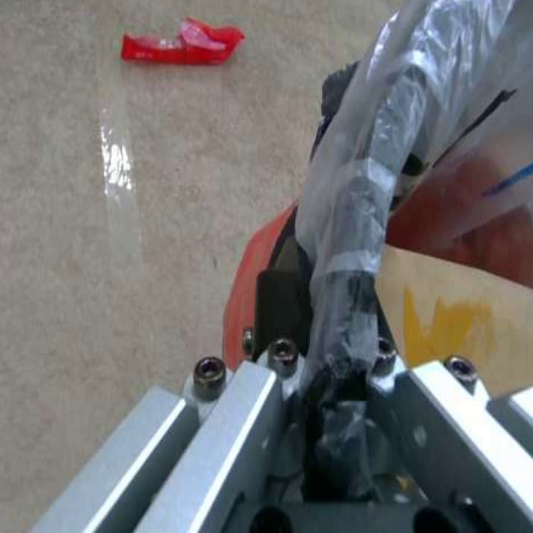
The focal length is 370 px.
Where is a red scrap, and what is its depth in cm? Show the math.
Pixel: (181, 43)
Edges: (122, 41), (240, 41)
Apparent size = 240 - 122 = 118 px
Real size ≈ 21.8 cm
Depth = focal length · real size / apparent size = 370 · 21.8 / 118 = 68.4 cm
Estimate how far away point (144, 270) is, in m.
0.493
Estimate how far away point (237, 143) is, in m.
0.652
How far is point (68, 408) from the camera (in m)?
0.400
